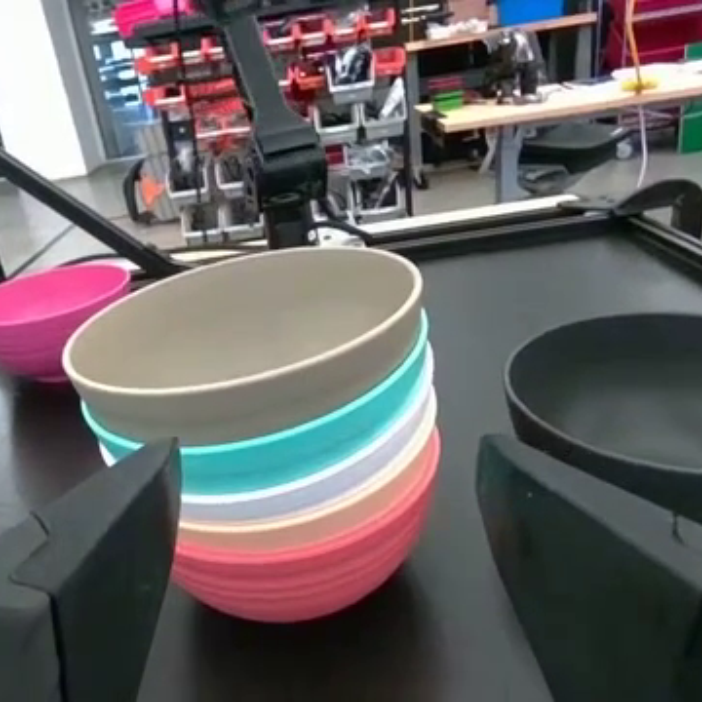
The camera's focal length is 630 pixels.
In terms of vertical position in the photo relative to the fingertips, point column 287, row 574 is further down.
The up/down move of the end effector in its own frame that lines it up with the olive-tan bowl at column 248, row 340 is 0.06 metres down.
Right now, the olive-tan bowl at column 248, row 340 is 0.23 metres from the gripper tips.
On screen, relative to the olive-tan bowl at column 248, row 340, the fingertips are lower.
